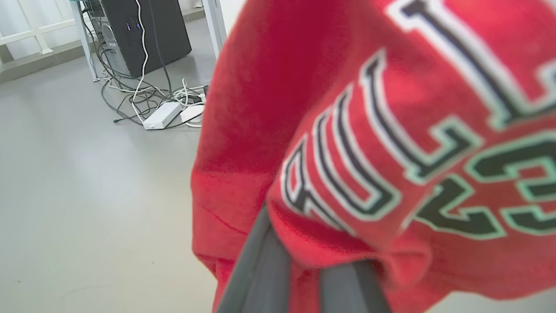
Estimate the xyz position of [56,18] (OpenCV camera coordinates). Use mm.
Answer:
(-1758, -1097, 2372)

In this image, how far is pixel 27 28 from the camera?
2.231m

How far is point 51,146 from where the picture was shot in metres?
1.262

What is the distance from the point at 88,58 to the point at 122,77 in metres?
0.229

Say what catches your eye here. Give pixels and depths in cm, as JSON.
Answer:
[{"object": "dark box", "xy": [162, 23], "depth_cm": 193.5}, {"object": "power strip", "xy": [162, 113], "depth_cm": 131.5}]

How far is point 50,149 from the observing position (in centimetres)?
124.0

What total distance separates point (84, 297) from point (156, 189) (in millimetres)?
342

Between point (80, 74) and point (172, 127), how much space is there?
1.244 meters

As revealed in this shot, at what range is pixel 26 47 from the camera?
2255 millimetres

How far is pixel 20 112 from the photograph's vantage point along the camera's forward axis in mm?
1608

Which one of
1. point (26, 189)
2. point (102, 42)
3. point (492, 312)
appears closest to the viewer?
point (492, 312)

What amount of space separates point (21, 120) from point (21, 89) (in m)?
0.568

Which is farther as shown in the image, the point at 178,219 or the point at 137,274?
the point at 178,219

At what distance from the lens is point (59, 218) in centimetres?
90.0

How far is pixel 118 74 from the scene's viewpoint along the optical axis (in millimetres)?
1842

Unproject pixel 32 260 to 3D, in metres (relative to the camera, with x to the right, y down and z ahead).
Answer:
(-0.619, 0.262, 0.785)

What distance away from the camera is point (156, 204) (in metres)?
0.893

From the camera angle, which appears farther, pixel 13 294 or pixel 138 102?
pixel 138 102
